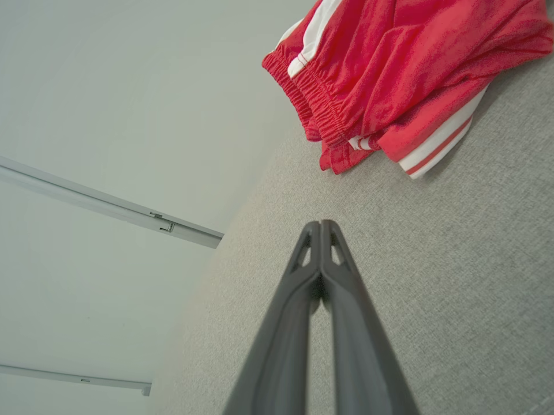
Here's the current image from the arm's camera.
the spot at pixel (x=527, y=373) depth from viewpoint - 10.4 centimeters.
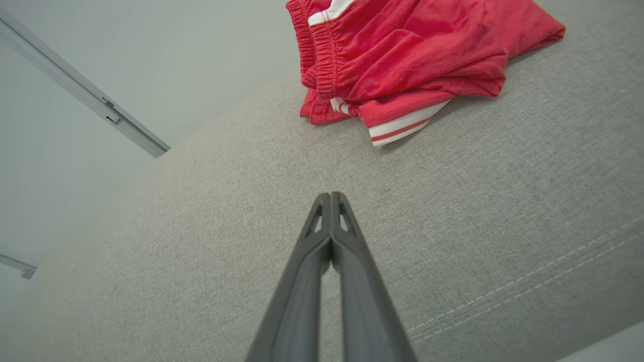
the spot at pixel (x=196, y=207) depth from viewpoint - 26.9 centimeters.
